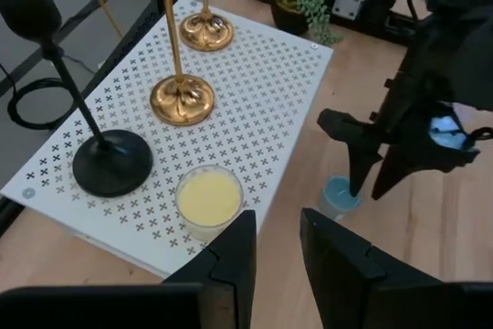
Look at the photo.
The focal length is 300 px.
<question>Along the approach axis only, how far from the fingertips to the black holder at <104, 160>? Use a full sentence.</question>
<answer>Measured along the approach axis, the fingertips are short of the black holder at <104, 160> by 0.139 m.</answer>
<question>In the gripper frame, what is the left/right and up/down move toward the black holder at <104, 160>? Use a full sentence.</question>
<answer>To line the gripper up with the black holder at <104, 160> in its own frame, it should move 0.132 m to the left and 0.024 m down.</answer>
